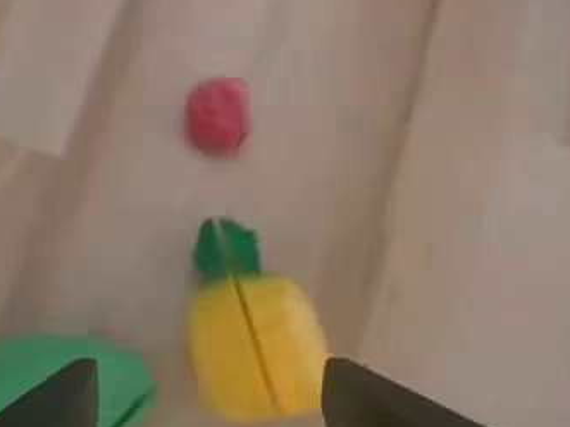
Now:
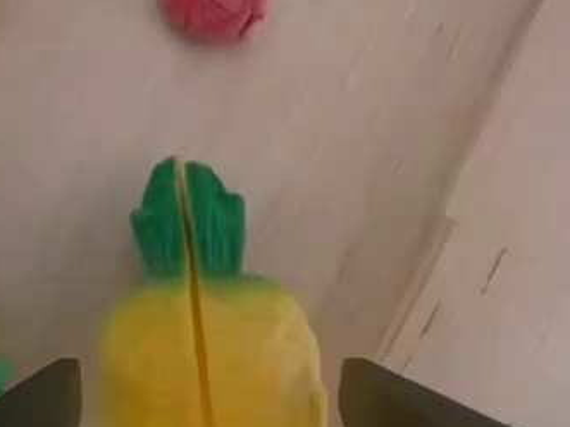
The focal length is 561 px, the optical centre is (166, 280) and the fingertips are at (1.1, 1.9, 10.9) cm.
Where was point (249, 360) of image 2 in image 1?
[277, 315]
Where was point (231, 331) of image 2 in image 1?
[262, 300]
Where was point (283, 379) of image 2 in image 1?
[298, 324]
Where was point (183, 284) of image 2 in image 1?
[229, 282]
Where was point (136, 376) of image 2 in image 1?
[209, 336]
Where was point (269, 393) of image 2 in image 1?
[290, 331]
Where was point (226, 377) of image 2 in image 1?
[264, 325]
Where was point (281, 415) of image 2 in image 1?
[300, 343]
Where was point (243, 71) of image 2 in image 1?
[243, 165]
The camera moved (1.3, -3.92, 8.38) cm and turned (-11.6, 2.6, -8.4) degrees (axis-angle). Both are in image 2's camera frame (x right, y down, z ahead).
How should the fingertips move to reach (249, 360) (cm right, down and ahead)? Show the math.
Match in image 1: (277, 315)
Lens distortion: small
With the camera's turn undone = (277, 315) rotated by (11.6, -2.6, 8.4) degrees = (253, 215)
Parallax in y = 215 - 360 = -145 px
Pixels from centre = 215 - 280 = -65 px
Depth = (focal length × move down - pixels from centre × move ahead) / parallax = (561 × (-3.92) - (-65) × 8.38) / (-145) = (-2199.12 - (-544.7)) / (-145) = -1654.42 / (-145) = 11.4 cm
Right of the camera = (x - centre x) × depth / focal length = (249 - 166) × 11.4 / 561 = 1.7 cm
Down from the camera = (y - centre y) × depth / focal length = (360 - 280) × 11.4 / 561 = 1.6 cm
From the fingertips = (right, down, depth) - fingertips = (1.7, 1.6, 11.4) - (1.1, 1.9, 10.9) = (0.6, -0.3, 0.5) cm
Would closing now pinch that exact spot? maybe
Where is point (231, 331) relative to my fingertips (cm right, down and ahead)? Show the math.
Match in image 1: (262, 300)
Lens distortion: small
With the camera's turn undone = (262, 300) rotated by (11.6, -2.6, 8.4) degrees = (241, 198)
Parallax in y = 198 - 331 = -133 px
Pixels from centre = 198 - 280 = -82 px
Depth = (focal length × move down - pixels from centre × move ahead) / parallax = (561 × (-3.92) - (-82) × 8.38) / (-133) = (-2199.12 - (-687.16)) / (-133) = -1511.96 / (-133) = 11.4 cm
Right of the camera = (x - centre x) × depth / focal length = (231 - 166) × 11.4 / 561 = 1.3 cm
Down from the camera = (y - centre y) × depth / focal length = (331 - 280) × 11.4 / 561 = 1.0 cm
From the fingertips = (right, down, depth) - fingertips = (1.3, 1.0, 11.4) - (1.1, 1.9, 10.9) = (0.2, -0.9, 0.5) cm
Would closing now pinch that exact spot? maybe
